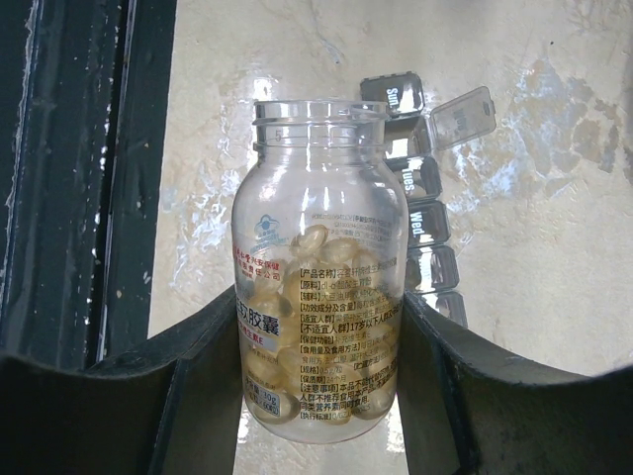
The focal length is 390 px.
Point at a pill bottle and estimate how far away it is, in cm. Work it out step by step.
Pixel: (319, 223)
Opposite edges: (319, 101), (319, 442)
Size in the image = 442 - 101 = 341 px
Actual size ~ 9.0 cm
Depth = focal length * actual size / size in the image = 390 * 9.0 / 341 = 10.3 cm
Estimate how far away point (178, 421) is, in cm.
7.1
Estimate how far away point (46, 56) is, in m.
0.282
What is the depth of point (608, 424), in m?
0.041
